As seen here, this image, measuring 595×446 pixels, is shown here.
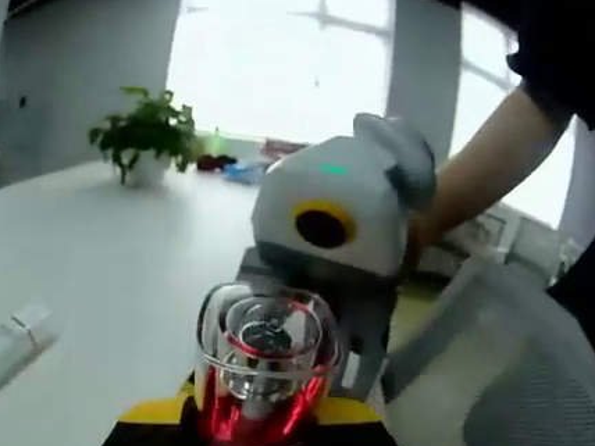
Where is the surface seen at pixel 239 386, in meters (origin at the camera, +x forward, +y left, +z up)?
(0.068, 0.014, -0.043)

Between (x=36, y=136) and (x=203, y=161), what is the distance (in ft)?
7.802

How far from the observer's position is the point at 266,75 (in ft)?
7.153

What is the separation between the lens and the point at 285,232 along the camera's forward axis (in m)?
0.135

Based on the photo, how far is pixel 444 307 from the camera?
0.275 metres

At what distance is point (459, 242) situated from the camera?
227.2cm

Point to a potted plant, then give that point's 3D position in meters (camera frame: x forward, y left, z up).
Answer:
(145, 139), at (0.784, 0.445, 0.267)

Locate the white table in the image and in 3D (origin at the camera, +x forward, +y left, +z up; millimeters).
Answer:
[104, 264], at (379, 292, -57)

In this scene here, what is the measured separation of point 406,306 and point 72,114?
11.077 feet

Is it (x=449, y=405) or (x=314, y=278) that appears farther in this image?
(x=449, y=405)

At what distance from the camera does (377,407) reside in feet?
0.770

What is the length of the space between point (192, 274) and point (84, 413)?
27.1cm

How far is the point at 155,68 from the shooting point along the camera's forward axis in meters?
2.066

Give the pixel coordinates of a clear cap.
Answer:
(262, 374)

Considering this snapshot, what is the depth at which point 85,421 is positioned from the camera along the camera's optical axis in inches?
5.78

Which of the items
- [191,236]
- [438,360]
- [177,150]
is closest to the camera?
[438,360]

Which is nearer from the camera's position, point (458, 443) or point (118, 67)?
point (458, 443)

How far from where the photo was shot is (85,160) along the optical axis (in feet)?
7.233

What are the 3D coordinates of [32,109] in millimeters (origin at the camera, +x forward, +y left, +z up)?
(1960, 2615, 1338)

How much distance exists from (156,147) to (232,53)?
5.788 feet
